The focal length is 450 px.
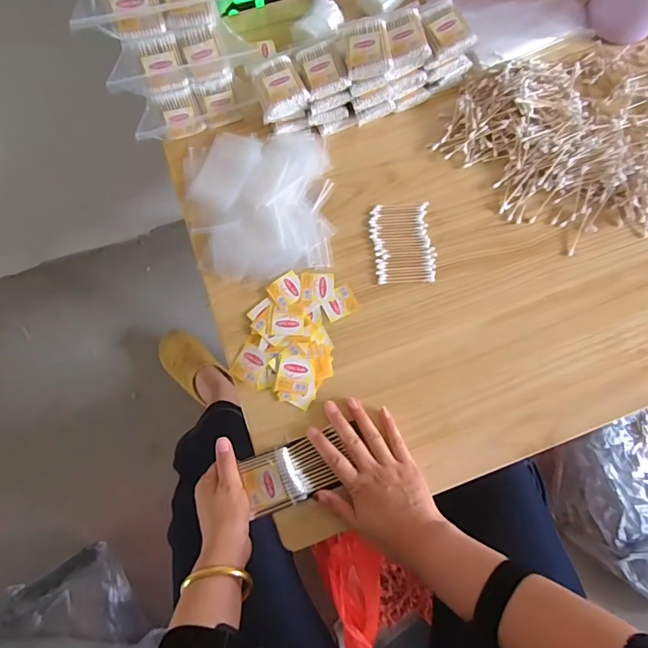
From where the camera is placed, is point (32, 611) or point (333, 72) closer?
point (333, 72)

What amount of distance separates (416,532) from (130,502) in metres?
0.766

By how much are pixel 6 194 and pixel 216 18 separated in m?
1.056

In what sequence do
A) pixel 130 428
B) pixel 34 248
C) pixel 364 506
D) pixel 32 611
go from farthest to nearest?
pixel 34 248 > pixel 130 428 > pixel 32 611 > pixel 364 506

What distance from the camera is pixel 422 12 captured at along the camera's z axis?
0.593 m

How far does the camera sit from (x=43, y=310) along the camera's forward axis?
108.8 cm

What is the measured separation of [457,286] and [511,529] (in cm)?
31.5

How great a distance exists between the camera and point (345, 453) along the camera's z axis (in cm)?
50.0

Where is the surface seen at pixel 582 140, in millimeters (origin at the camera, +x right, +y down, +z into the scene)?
(348, -247, 597)

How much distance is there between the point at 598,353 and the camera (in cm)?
52.8

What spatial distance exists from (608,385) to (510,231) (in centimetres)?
22.0

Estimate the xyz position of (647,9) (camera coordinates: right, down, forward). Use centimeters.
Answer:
(46.2, -45.0, 62.8)

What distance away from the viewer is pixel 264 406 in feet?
1.723

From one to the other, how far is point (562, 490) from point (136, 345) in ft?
3.200

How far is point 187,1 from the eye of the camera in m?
0.485

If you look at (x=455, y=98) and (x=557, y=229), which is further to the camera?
(x=455, y=98)

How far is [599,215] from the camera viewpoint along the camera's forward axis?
0.590 m

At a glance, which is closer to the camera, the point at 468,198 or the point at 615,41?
the point at 468,198

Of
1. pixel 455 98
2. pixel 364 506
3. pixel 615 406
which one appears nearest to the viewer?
pixel 364 506

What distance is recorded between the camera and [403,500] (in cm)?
45.5

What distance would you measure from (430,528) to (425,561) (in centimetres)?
2.9

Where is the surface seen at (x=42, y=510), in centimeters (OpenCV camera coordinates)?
(-59.3, 39.1, 95.8)

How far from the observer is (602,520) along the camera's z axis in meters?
0.853
